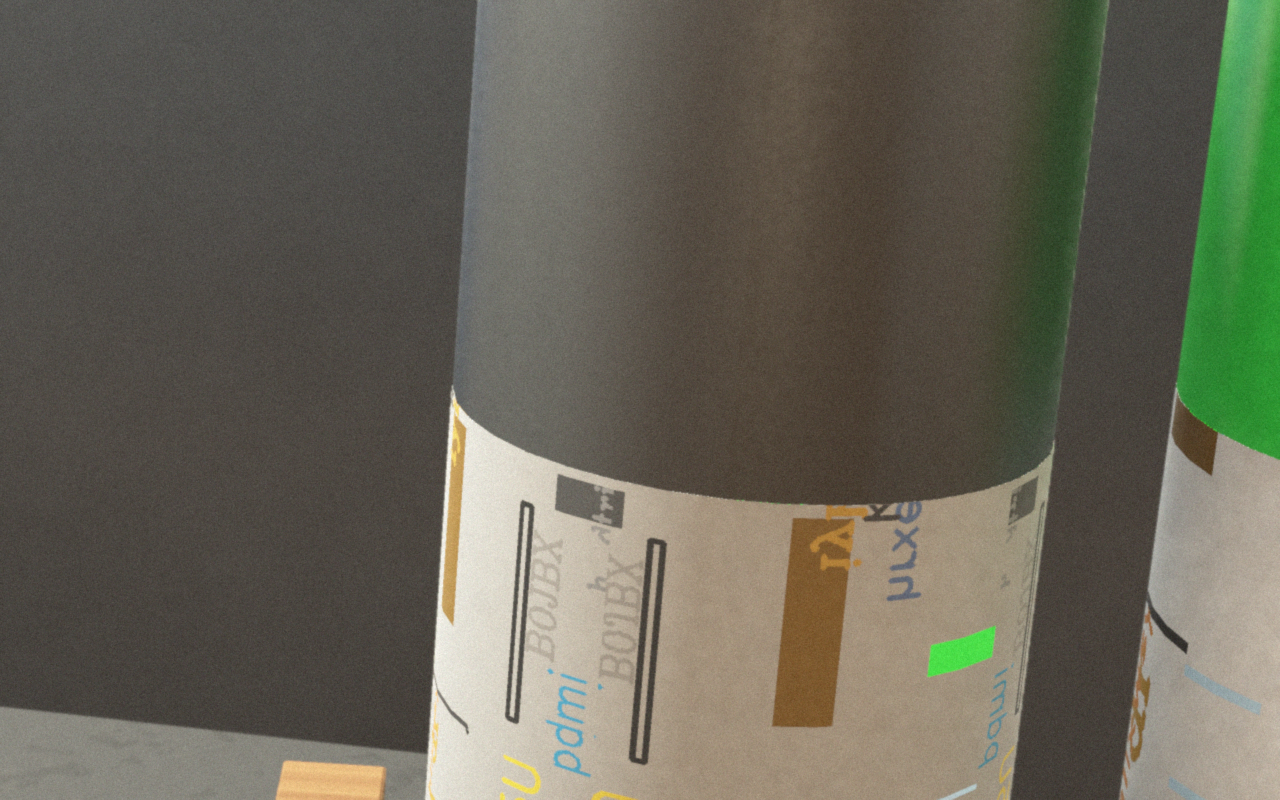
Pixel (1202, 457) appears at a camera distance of 18.1 in.
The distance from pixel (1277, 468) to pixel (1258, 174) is 1.7 in.
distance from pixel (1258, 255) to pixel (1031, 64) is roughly 2.4 in
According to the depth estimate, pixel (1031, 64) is 15.9 in from the camera.
